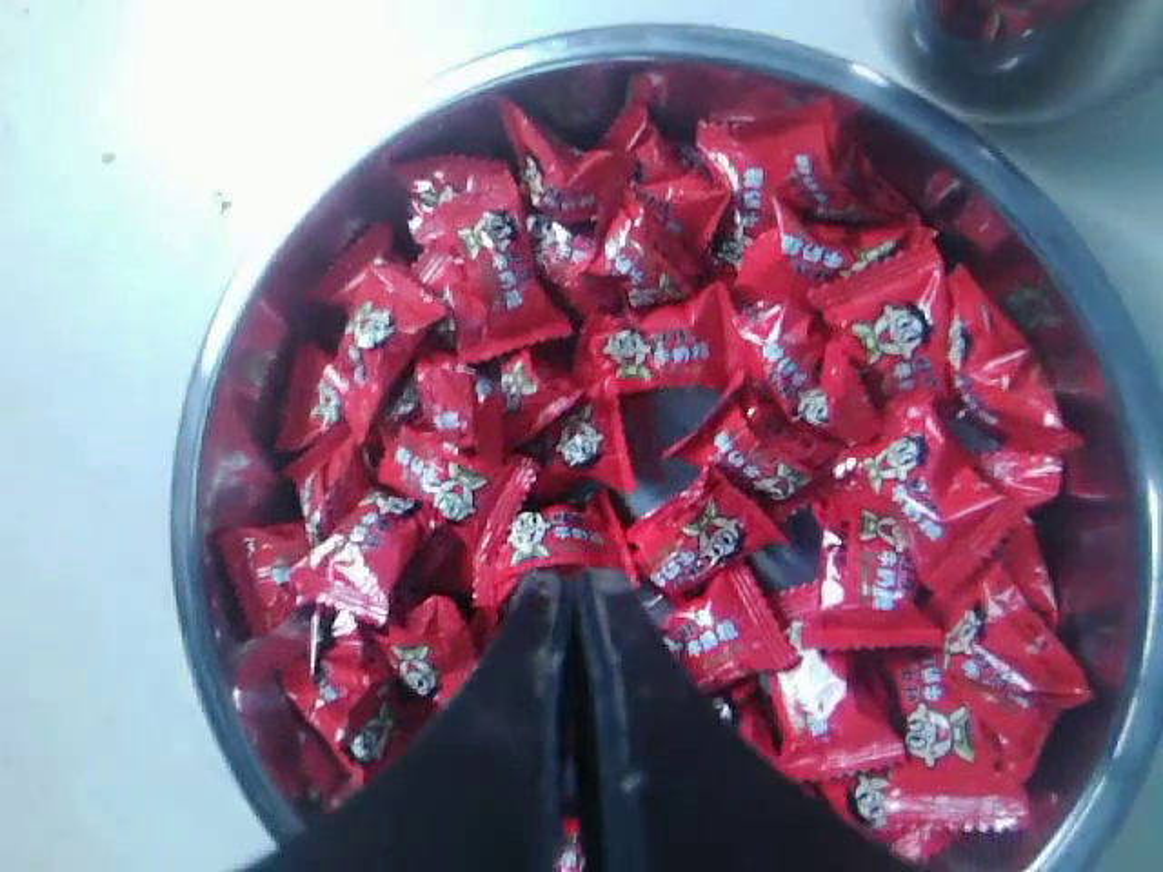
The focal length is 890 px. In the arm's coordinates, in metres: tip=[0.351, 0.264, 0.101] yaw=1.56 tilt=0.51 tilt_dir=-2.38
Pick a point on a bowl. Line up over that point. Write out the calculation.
Bowl: at (1100, 531)
Where the gripper would land: (721, 533)
Gap right in the image ≈ 0.078 m
Gap up in the image ≈ 0.007 m
Image right, in the arm's axes = (cos(yaw), sin(yaw)) = (cos(1.56), sin(1.56)) = (0.011, 1.000)
Image up, in the arm's axes = (-sin(yaw), cos(yaw)) = (-1.000, 0.011)
Move = gap right * image right + gap up * image up = 0.078 * (0.011, 1.000) + 0.007 * (-1.000, 0.011) = (-0.006, 0.078) m
Goal = tip + move = (0.351, 0.264) + (-0.006, 0.078) = (0.345, 0.342) m
Length of the move = sqrt((-0.006)^2 + 0.078^2) = 0.078 m
Lined up to begin with (within 0.02 m)? 0.078 >= 0.02, so no
